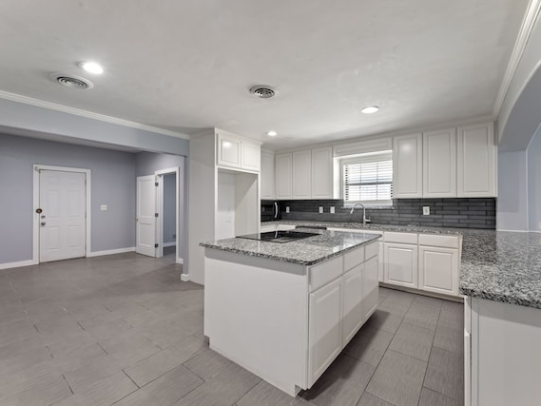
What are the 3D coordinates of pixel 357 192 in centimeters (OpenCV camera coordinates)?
(155, -19, 453)

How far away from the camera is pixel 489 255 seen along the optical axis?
1.61 metres

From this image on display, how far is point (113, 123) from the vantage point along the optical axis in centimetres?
334

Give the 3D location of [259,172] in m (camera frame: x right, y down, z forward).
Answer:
(-0.19, -0.53, 4.46)

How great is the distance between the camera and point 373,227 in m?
3.70

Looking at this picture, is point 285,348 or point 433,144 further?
point 433,144

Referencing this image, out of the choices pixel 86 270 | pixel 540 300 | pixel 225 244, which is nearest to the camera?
pixel 540 300

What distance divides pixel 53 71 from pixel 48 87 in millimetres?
388

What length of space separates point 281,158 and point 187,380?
4.05 metres

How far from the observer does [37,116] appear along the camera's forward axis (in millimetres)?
2796

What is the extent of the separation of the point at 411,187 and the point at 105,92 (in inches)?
155

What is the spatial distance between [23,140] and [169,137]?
3362 mm

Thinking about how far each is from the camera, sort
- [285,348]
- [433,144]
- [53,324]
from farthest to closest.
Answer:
[433,144] → [53,324] → [285,348]

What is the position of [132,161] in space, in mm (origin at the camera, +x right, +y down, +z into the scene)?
(-3413, -1040, 6540)

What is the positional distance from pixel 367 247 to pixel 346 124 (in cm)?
185

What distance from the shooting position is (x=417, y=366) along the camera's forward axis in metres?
1.92

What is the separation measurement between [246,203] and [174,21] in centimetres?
321

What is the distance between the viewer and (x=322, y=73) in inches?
84.9

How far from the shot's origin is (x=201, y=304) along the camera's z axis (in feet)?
10.4

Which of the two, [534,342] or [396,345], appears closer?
[534,342]

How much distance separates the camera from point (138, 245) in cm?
636

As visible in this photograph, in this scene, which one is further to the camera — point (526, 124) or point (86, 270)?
point (86, 270)

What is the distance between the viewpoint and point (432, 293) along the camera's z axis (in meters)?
3.30
